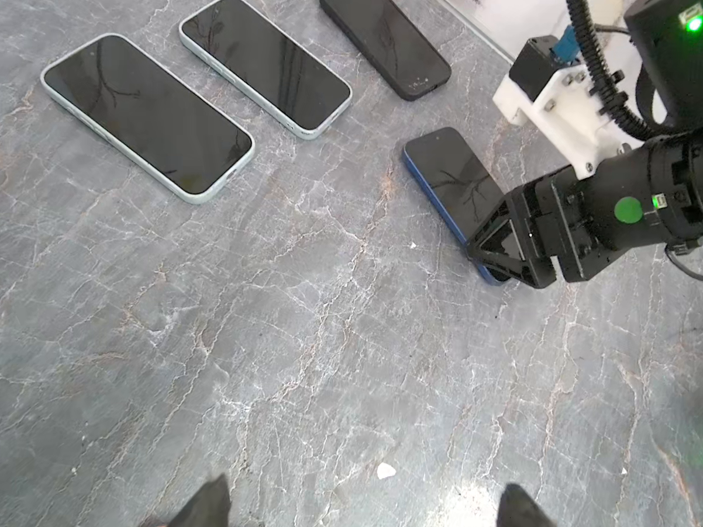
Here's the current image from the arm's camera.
If someone wants to set a spoon beside the blue phone @ <462, 190> on the side opposite the gripper, which side, left or right, in the camera's view should they use?
right
Turn this picture through a half turn: is the blue phone @ <462, 190> then on the left or right of it?
left
